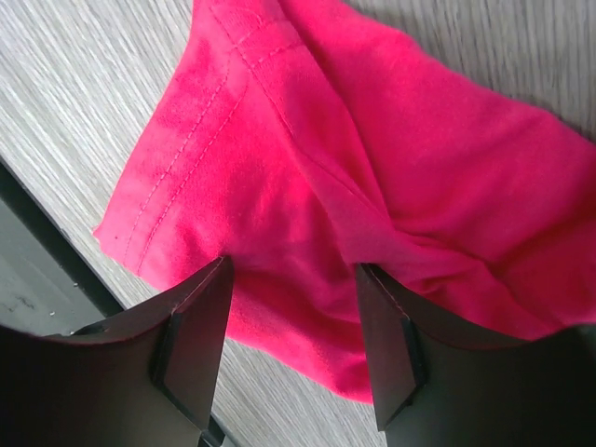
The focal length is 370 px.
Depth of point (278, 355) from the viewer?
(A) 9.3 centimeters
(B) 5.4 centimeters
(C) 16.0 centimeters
(C)
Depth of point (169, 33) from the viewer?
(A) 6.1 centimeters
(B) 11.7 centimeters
(B)
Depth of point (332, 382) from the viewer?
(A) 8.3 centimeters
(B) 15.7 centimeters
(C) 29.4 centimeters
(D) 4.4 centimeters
(B)
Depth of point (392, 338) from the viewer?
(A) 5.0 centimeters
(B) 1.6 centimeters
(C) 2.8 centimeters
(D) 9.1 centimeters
(D)
